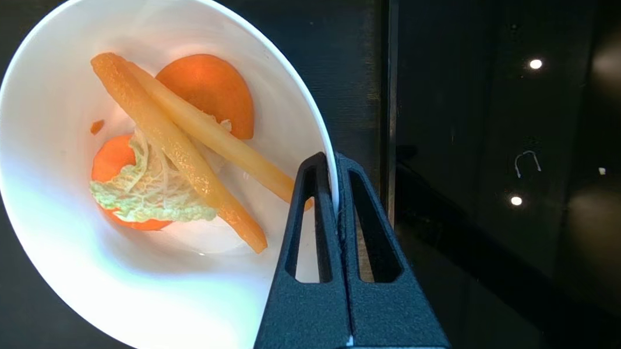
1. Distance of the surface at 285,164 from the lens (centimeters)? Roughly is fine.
~15 cm
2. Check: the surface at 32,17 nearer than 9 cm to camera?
no
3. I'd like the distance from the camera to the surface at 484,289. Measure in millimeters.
~209 mm
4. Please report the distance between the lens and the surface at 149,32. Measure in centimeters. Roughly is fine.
~12 cm
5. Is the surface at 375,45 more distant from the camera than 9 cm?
yes
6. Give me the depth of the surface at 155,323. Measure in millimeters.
~136 mm
